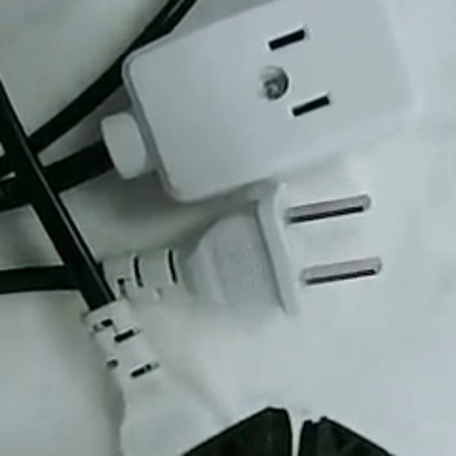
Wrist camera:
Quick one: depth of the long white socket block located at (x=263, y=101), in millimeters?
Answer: 150 mm
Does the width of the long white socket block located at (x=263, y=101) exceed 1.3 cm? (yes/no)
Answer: Yes
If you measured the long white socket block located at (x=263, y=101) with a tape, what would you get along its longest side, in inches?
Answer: 2.1 in
